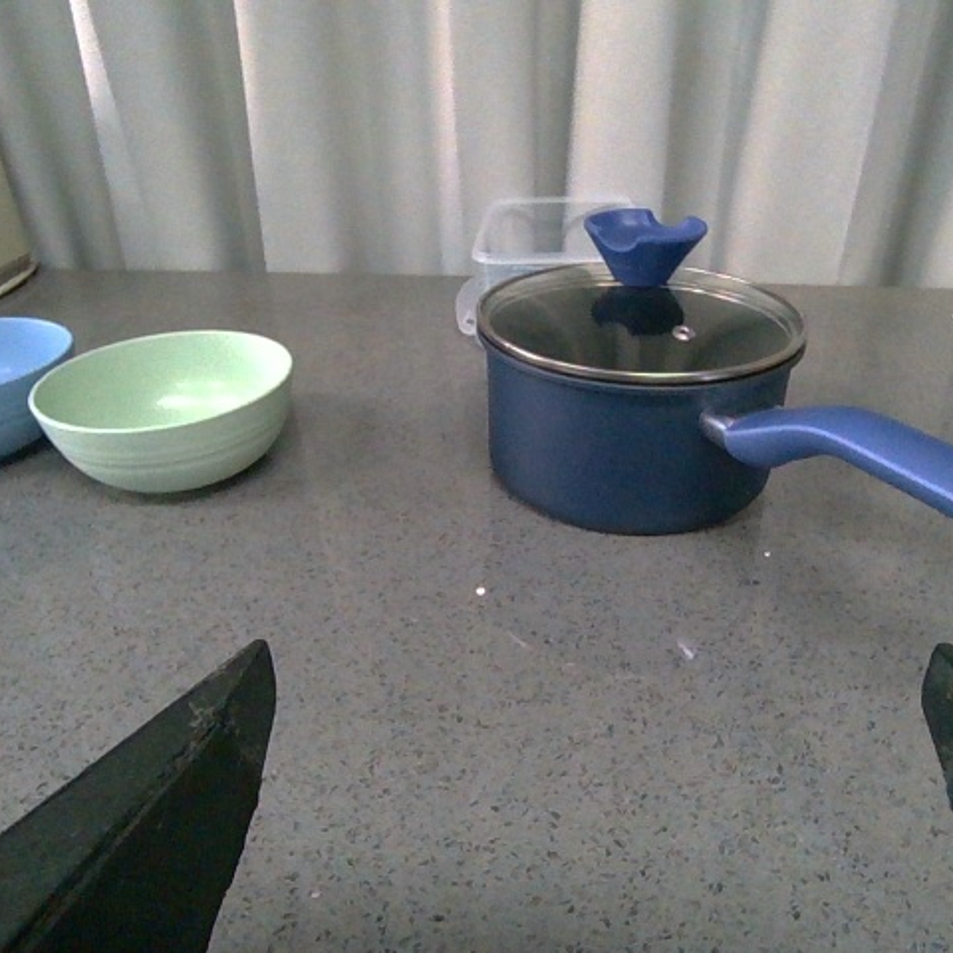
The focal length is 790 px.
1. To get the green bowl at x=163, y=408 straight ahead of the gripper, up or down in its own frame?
down
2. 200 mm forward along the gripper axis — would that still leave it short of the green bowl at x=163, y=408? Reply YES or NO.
YES
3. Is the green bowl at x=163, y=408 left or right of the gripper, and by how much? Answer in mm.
left: 224
